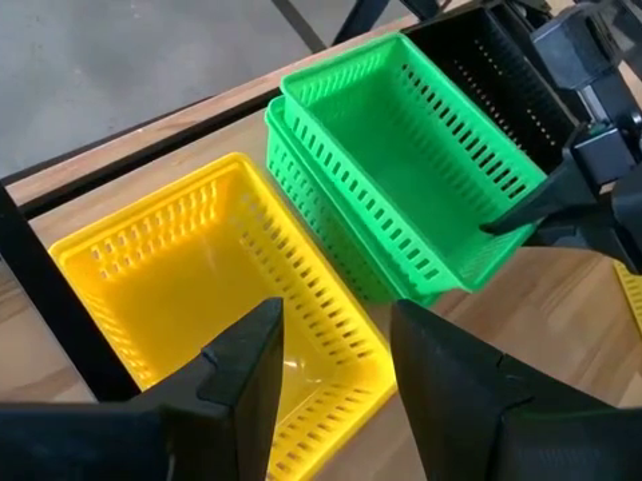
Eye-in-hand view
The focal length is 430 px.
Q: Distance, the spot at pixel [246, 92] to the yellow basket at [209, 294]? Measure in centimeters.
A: Approx. 19.2 centimeters.
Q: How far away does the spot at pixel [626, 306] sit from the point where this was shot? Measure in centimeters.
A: Approx. 47.8 centimeters.
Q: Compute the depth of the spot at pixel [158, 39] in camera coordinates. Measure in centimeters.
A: Approx. 137.5 centimeters.
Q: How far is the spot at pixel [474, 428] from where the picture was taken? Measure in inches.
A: Approx. 2.6 inches.
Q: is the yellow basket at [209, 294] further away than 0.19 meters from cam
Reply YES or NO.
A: YES.
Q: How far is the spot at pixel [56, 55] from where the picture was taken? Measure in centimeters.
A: Approx. 123.5 centimeters.
